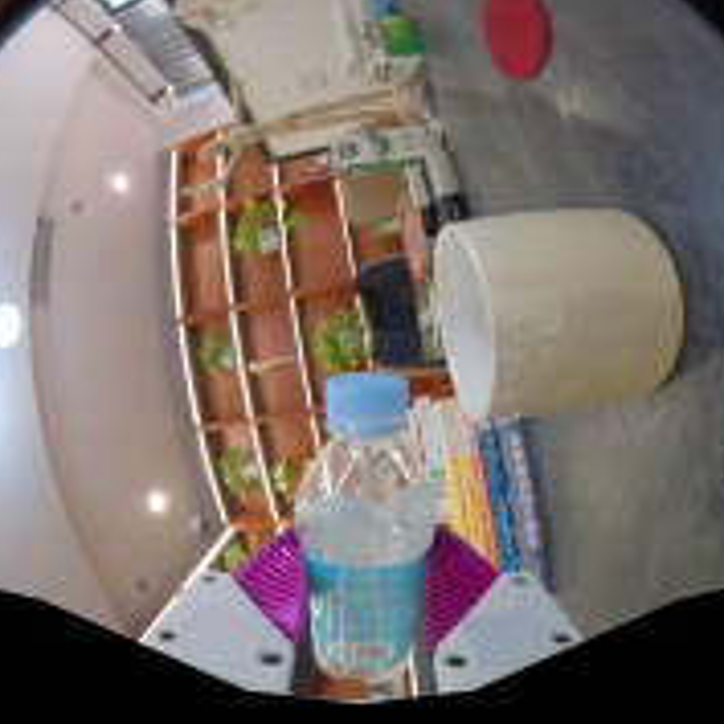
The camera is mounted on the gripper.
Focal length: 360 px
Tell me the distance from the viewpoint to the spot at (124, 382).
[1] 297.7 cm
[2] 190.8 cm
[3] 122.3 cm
2
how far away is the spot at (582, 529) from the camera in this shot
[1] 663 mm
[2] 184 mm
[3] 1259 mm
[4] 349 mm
2
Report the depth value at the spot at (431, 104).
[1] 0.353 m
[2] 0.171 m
1
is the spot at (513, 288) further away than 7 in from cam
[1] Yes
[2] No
2
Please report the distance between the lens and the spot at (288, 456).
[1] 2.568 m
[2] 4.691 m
1
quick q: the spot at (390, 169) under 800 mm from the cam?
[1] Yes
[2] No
1
